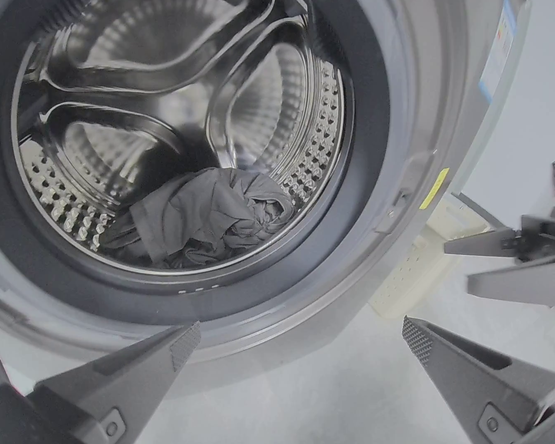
Question: The point at [152, 63] is it farther from camera than the point at [146, 319]? (yes/no)
Answer: yes

Question: The point at [279, 111] is it farther from camera than the point at [211, 238]? (yes/no)
Answer: yes

Question: The point at [103, 275] is it farther from camera than the point at [294, 70]? (yes/no)
Answer: no

Question: Can you tell how far the point at [248, 27] is from the camera? (in cm) Roughly is fine. Just the number.
Answer: 28

Question: Could you work out the distance between the point at [279, 111] and the point at [146, 319]? (in cm) Roughly is fine. Just the number.
Answer: 41

